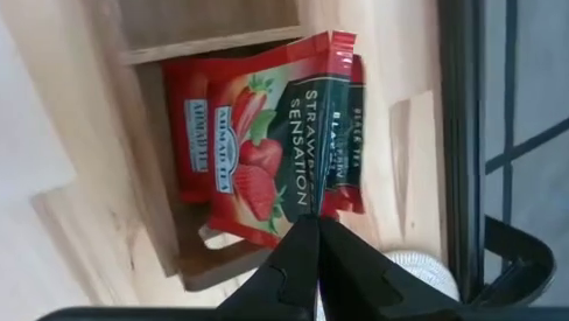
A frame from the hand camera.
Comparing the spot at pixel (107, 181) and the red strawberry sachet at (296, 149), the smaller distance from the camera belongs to the red strawberry sachet at (296, 149).
